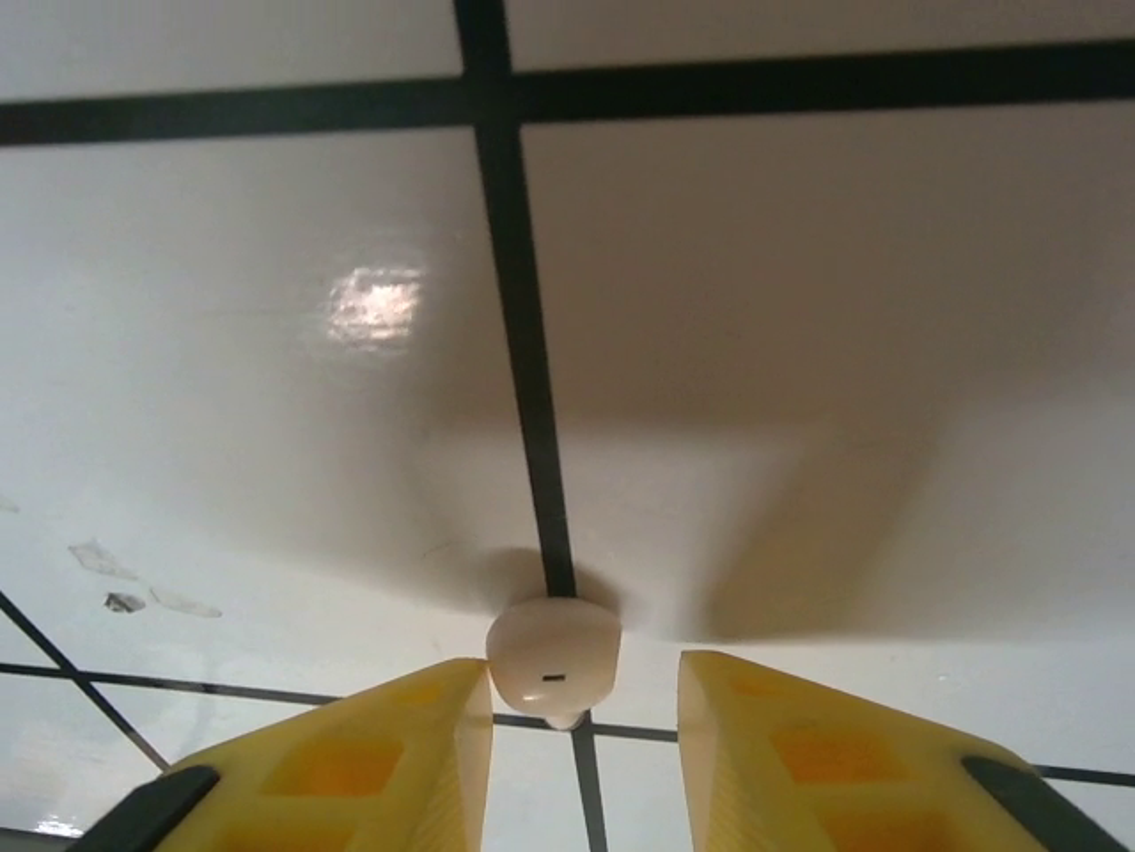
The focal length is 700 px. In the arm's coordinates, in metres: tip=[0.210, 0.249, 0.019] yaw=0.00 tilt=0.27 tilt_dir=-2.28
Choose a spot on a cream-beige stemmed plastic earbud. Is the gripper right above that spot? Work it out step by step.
Cream-beige stemmed plastic earbud: pixel (554, 654)
Going straight down, the gripper lands at: (582, 692)
Error right in the picture ~ -0.003 m
Error up in the picture ~ 0.006 m
Picture right, in the arm's axes = (cos(yaw), sin(yaw)) = (cos(0.00), sin(0.00)) = (1.000, 0.000)
Picture up, in the arm's axes = (-sin(yaw), cos(yaw)) = (0.000, 1.000)
Move = error right * picture right + error up * picture up = -0.003 * (1.000, 0.000) + 0.006 * (0.000, 1.000) = (-0.003, 0.006) m
Target = tip + move = (0.210, 0.249) + (-0.003, 0.006) = (0.207, 0.255) m
Length of the move = sqrt((-0.003)**2 + 0.006**2) = 0.007 m
Lined up (within 0.02 m)? 0.007 < 0.02, so yes
